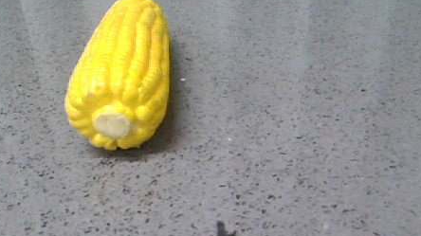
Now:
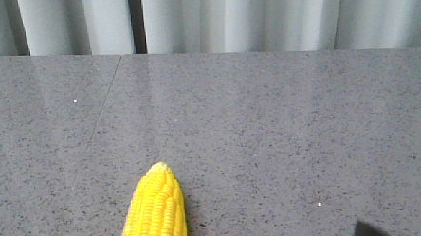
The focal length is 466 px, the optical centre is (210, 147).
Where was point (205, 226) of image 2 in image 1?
[191, 60]
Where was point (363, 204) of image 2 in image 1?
[371, 41]
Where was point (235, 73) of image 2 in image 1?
out of view
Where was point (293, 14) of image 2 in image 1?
out of view
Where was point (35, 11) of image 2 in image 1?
out of view
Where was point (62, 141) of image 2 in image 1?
[33, 6]
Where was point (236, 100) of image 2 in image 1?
out of view
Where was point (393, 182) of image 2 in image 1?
[405, 27]
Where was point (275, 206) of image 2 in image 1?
[271, 45]
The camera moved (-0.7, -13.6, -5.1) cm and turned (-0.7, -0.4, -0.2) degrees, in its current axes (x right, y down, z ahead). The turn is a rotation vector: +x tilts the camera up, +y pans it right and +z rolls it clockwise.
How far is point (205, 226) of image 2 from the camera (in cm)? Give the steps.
Match in image 1: (191, 60)
Lens distortion: small
With the camera's turn undone = (191, 60) rotated by (0.7, 0.4, 0.2) degrees = (195, 54)
Shift in y = 54 - 226 = -172 px
Pixels from centre = 54 - 147 = -93 px
Depth = (focal length × move down - pixels from centre × move ahead) / shift = (466 × (-13.6) - (-93) × (-5.1)) / (-172) = (-6337.6 - 474.3) / (-172) = -6811.9 / (-172) = 39.6 cm
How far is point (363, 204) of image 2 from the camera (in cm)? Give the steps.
Match in image 1: (371, 41)
Lens distortion: small
With the camera's turn undone = (371, 41) rotated by (0.7, 0.4, 0.2) degrees = (375, 35)
Shift in y = 35 - 204 = -169 px
Pixels from centre = 35 - 147 = -112 px
Depth = (focal length × move down - pixels from centre × move ahead) / shift = (466 × (-13.6) - (-112) × (-5.1)) / (-169) = (-6337.6 - 571.2) / (-169) = -6908.8 / (-169) = 40.9 cm
